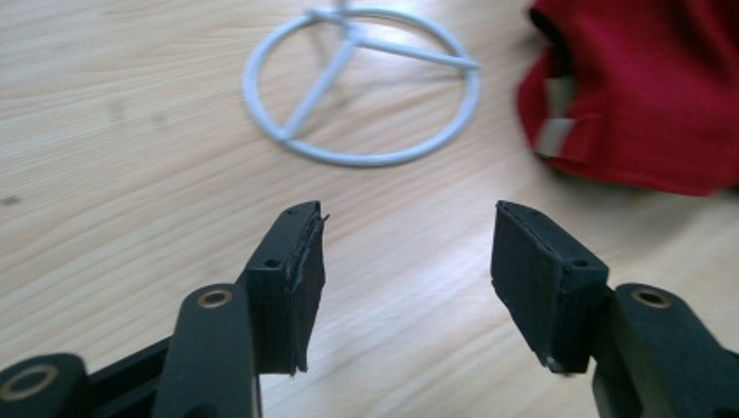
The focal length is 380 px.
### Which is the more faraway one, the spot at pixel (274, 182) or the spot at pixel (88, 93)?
The spot at pixel (88, 93) is farther.

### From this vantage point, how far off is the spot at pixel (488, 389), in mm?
Maybe 142 millimeters.

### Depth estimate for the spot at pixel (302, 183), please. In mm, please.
189 millimeters from the camera.

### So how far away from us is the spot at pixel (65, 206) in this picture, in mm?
The camera is 181 millimeters from the spot at pixel (65, 206).

